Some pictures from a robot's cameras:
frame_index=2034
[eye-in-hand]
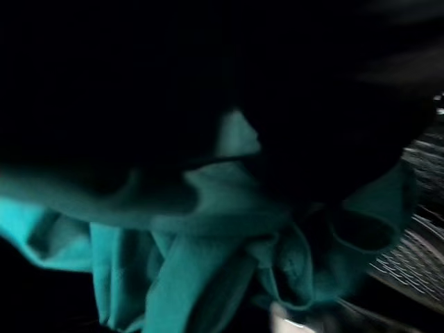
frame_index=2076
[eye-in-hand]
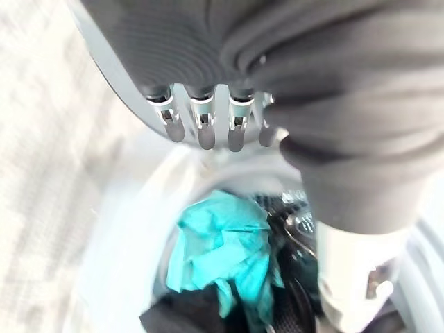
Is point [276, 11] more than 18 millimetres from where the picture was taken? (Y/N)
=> Y
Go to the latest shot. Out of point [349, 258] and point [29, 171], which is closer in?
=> Point [349, 258].
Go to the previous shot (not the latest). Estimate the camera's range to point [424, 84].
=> That's 53 millimetres.
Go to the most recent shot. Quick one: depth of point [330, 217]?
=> It's 68 millimetres away.
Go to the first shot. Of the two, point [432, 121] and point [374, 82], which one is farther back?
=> It would be point [432, 121].
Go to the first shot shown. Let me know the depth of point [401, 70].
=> 51 millimetres or so.
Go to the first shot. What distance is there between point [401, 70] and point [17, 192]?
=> Straight line: 94 millimetres.
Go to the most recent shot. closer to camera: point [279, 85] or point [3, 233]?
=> The nearer one is point [279, 85].
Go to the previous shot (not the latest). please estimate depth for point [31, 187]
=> Roughly 49 millimetres.
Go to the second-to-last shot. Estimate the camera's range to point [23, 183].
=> That's 48 millimetres.
